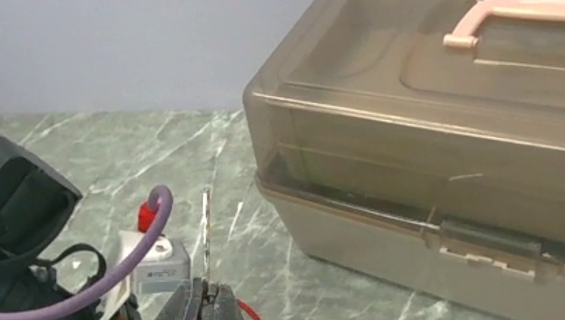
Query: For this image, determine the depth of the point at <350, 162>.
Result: 0.495 meters
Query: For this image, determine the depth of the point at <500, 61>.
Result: 0.449 meters
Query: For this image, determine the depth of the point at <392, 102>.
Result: 0.451 meters
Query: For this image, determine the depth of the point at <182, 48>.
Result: 0.787 meters
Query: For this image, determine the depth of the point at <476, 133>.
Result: 0.414 meters
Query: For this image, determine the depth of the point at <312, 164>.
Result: 0.521 meters
